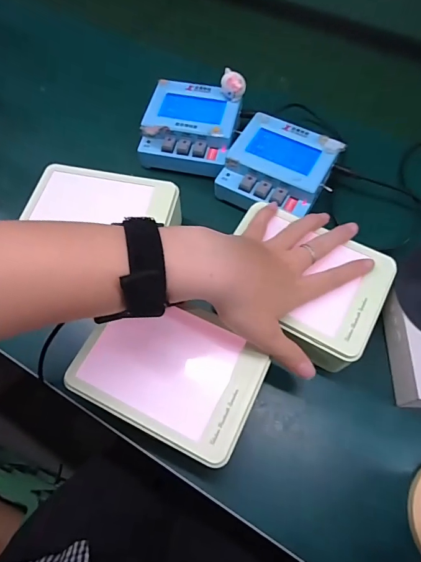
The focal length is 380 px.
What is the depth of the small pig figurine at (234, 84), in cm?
42.0
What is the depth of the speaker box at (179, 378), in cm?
31.7
